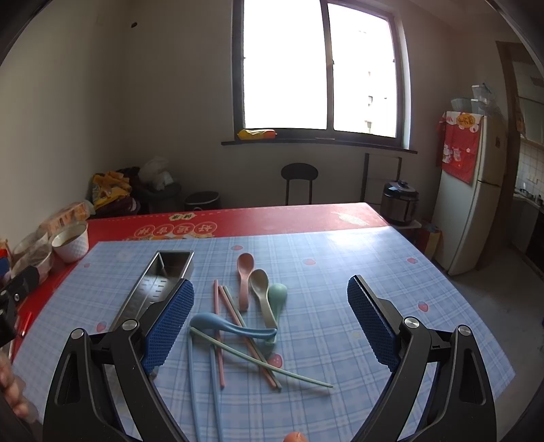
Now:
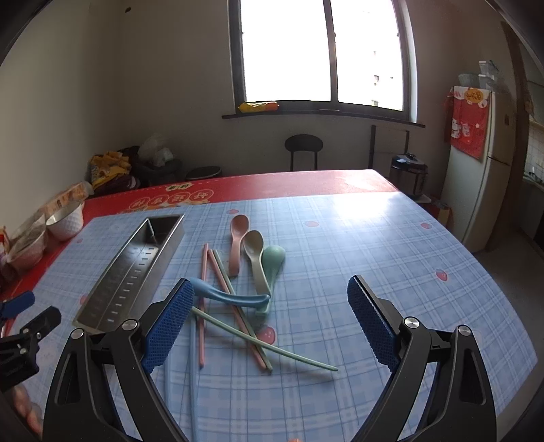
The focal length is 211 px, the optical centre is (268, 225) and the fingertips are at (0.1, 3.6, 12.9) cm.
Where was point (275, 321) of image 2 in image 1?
[281, 349]
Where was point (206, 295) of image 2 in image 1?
[221, 327]
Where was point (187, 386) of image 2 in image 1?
[212, 404]
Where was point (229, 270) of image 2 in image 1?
[239, 305]
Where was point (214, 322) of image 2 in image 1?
[229, 351]
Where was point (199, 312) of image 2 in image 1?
[216, 342]
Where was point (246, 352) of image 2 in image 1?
[259, 375]
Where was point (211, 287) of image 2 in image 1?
[224, 321]
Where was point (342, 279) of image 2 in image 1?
[336, 313]
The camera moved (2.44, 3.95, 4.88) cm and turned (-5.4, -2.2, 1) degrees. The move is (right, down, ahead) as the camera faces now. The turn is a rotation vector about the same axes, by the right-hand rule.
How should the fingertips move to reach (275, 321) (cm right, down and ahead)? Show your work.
Match in image 1: (281, 349)
Lens distortion: too large to triangulate
Depth: about 23.4 cm
Right of the camera: about 0.8 cm
Down from the camera: about 11.4 cm
From the fingertips = (right, down, depth) - fingertips = (0.8, 11.4, 23.4) - (0.1, 3.6, 12.9) = (0.7, 7.8, 10.5) cm
Between the fingers? no
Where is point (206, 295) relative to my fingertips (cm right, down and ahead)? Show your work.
Match in image 1: (221, 327)
Lens distortion: large, but it mostly cancels out here
Corrected for the turn = (221, 327) rotated by (5.4, 2.2, -1) degrees = (233, 304)
Shift in x = 233 - 206 = 27 px
Pixels from centre = 233 - 268 = -35 px
Depth = (focal length * move right - pixels from centre * move ahead) / shift = (211 * 2.44 - (-35) * 4.88) / 27 = (514.84 - (-170.8)) / 27 = 685.64 / 27 = 25.4 cm
Right of the camera: about -8.0 cm
Down from the camera: about 9.0 cm
From the fingertips = (right, down, depth) - fingertips = (-8.0, 9.0, 25.4) - (0.1, 3.6, 12.9) = (-8.1, 5.4, 12.5) cm
Between the fingers? no
